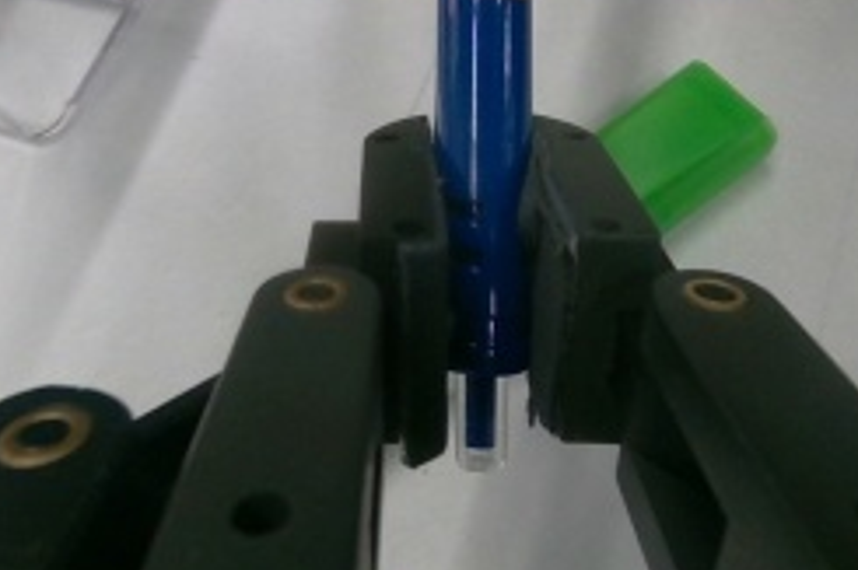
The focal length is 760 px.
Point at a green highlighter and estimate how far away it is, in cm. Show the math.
Location: (691, 138)
Edges: (655, 93), (723, 186)
Size in the image = √((723 - 655)² + (186 - 93)²) = 115 px
Real size ≈ 2.2 cm
Distance from the camera = focal length · real size / size in the image = 760 · 2.2 / 115 = 14.5 cm
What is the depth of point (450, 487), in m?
0.141
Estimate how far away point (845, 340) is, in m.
0.138
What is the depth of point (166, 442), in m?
0.070
